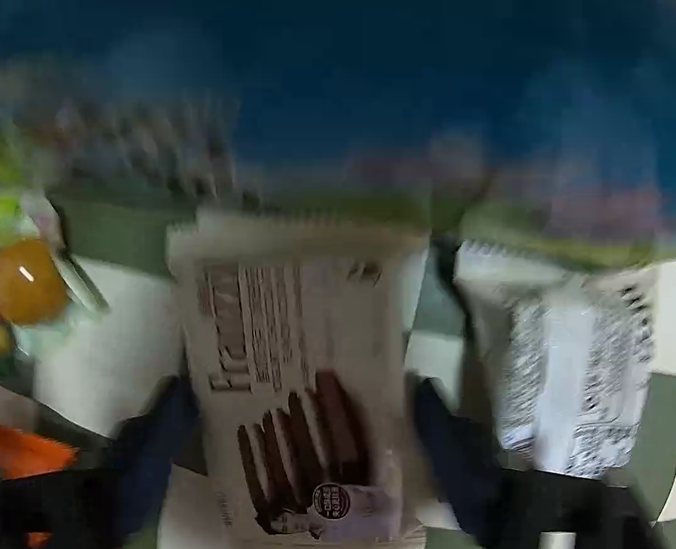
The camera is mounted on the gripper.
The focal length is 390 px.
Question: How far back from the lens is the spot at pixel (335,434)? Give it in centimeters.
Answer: Estimated at 11.8 centimeters.

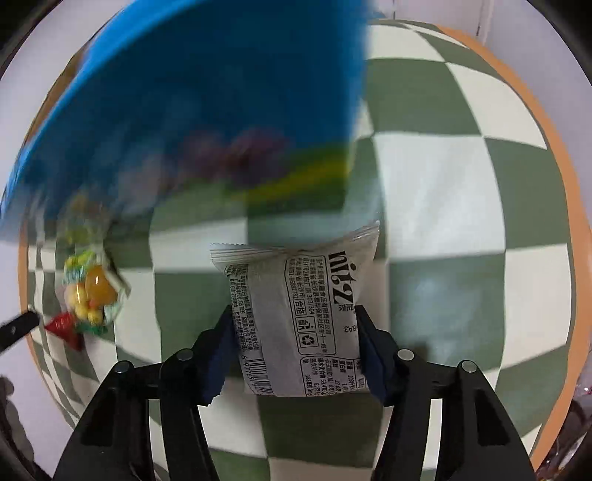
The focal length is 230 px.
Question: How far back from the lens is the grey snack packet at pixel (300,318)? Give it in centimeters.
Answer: Estimated at 9.4 centimeters.

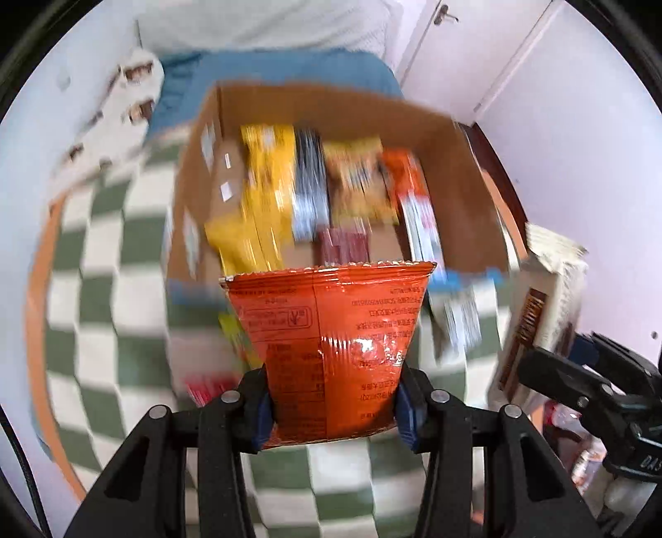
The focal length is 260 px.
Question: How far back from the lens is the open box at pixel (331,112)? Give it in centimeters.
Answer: Estimated at 27.7 centimeters.

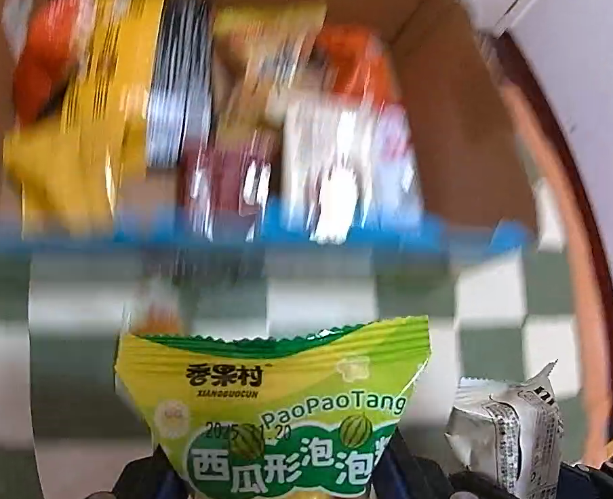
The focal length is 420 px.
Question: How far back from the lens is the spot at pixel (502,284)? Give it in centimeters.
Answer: Estimated at 35.4 centimeters.

